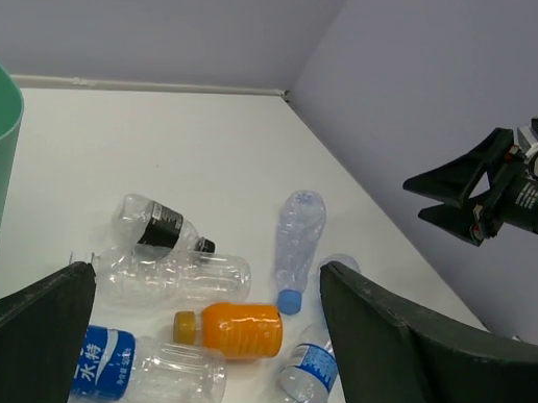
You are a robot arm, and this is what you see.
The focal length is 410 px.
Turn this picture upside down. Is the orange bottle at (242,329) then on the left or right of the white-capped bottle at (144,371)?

left

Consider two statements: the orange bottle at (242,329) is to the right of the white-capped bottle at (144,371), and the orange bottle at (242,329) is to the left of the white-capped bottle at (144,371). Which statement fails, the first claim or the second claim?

the second claim

